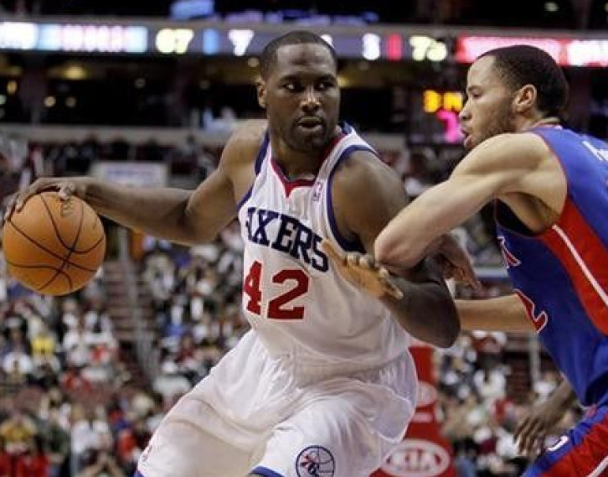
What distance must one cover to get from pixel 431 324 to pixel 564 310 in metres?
0.54

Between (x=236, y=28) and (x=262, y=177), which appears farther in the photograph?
(x=236, y=28)

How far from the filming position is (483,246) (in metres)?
36.4

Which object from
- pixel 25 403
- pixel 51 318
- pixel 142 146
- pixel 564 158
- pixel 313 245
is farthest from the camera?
pixel 142 146

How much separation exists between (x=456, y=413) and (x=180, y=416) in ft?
54.7

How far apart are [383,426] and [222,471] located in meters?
0.71

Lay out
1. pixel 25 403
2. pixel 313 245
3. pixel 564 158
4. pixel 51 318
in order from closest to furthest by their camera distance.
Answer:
pixel 564 158 < pixel 313 245 < pixel 25 403 < pixel 51 318

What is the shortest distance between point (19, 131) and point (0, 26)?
250cm

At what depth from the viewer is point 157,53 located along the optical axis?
1913 inches

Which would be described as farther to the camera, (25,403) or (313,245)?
(25,403)

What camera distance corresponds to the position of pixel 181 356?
30.8 m

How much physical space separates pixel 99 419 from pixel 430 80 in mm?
8933

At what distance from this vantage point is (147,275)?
125ft

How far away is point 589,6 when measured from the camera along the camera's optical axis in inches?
2078

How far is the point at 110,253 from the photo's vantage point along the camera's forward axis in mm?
40375

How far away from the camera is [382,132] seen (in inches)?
2071

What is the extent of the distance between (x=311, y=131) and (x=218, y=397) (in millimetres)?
1172

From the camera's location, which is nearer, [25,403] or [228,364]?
[228,364]

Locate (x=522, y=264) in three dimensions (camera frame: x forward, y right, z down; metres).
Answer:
(7.75, 0.64, 0.08)

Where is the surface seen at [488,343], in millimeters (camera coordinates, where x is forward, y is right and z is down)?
(33625, 2333, 1323)

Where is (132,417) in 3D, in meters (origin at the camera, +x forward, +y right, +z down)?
(25.97, -1.67, 1.74)

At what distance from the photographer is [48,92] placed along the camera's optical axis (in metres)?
53.7

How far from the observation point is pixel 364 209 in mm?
8594
